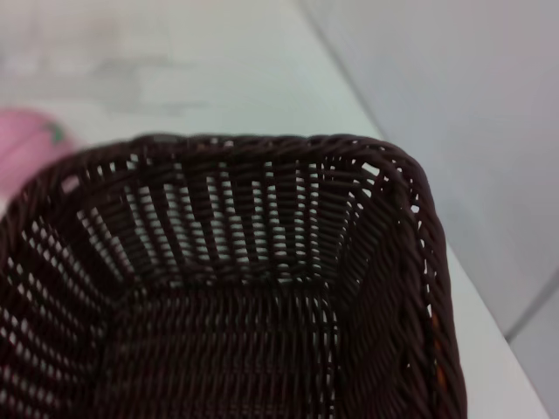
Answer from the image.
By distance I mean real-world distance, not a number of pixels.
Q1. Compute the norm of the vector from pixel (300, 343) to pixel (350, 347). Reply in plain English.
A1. I'd say 35 millimetres.

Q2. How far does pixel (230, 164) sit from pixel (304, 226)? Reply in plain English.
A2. approx 71 millimetres

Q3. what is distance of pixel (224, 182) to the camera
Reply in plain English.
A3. Estimated at 326 millimetres.

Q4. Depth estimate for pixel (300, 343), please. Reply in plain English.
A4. That's 353 millimetres.

